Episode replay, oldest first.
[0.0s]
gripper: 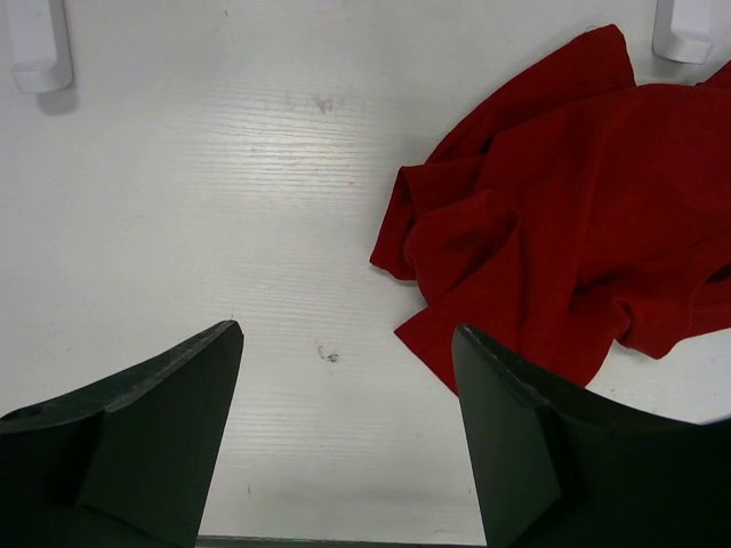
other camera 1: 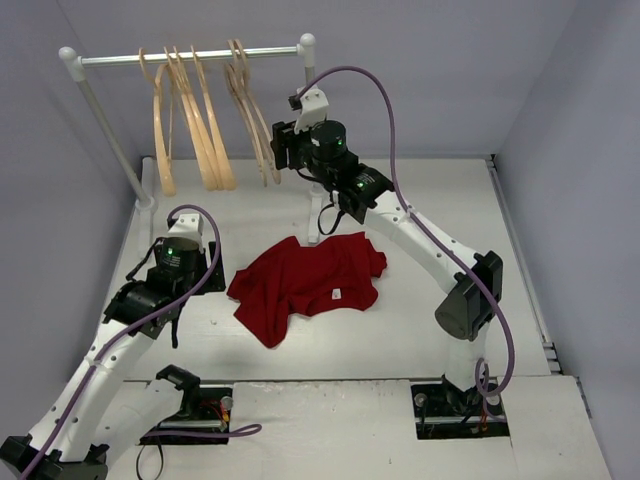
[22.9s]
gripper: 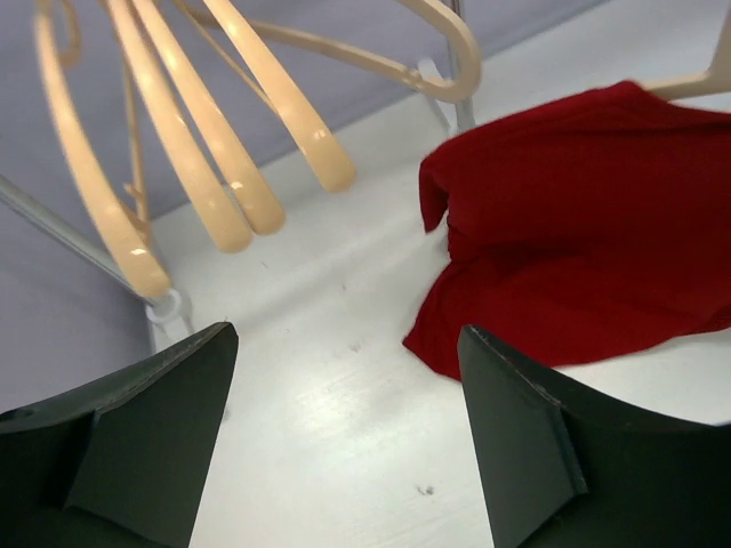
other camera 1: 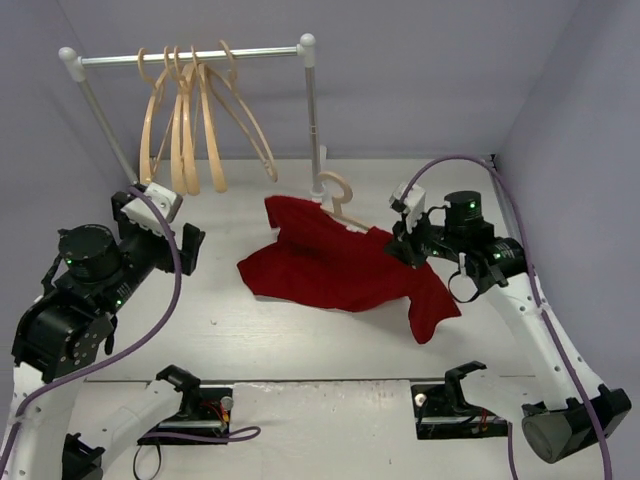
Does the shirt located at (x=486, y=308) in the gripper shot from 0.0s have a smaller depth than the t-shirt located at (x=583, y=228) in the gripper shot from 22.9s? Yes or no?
yes
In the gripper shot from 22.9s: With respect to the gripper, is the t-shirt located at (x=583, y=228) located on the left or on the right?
right
